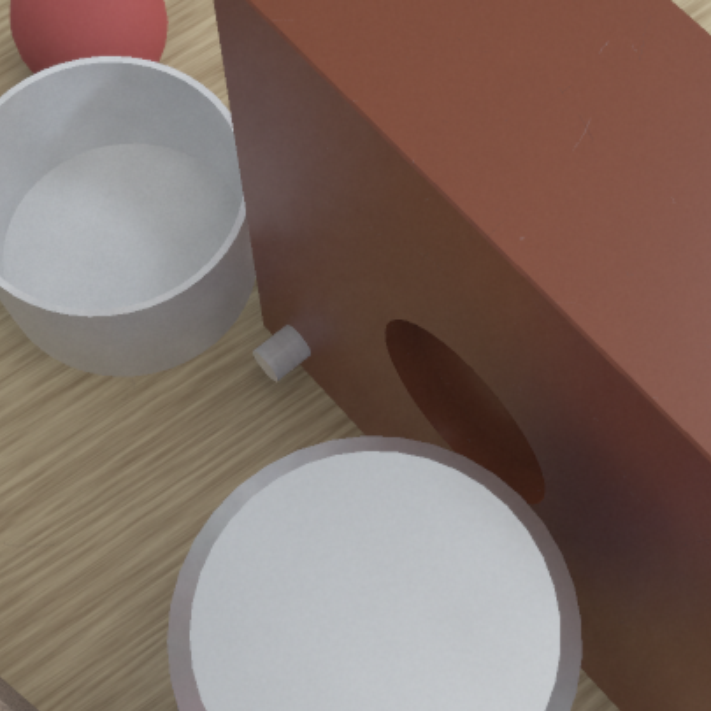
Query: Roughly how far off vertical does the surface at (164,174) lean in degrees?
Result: 90
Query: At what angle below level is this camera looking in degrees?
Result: 67
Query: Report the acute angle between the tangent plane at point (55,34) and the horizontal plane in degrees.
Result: 49
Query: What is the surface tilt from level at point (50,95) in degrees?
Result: 90
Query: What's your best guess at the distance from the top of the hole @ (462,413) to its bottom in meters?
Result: 0.008
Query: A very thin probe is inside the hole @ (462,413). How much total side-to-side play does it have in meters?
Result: 0.048
